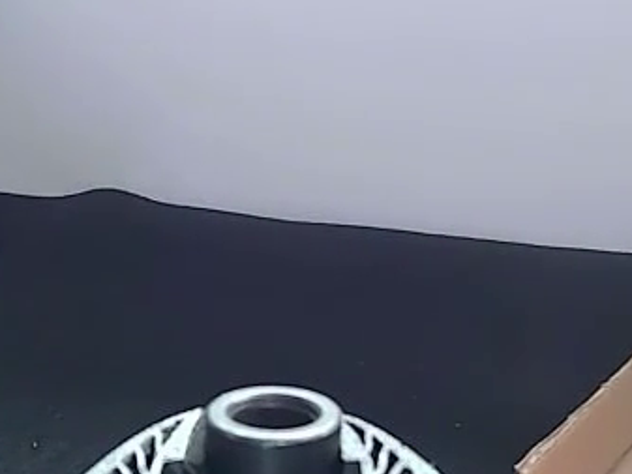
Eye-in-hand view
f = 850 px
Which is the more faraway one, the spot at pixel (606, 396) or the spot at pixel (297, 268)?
The spot at pixel (297, 268)
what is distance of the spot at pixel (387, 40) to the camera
0.435 meters
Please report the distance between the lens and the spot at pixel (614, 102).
0.422 meters
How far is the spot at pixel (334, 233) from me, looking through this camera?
0.516 meters
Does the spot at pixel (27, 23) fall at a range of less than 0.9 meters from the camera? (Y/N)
Y
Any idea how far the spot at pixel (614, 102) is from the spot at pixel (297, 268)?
0.185 meters
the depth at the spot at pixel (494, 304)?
0.433 meters
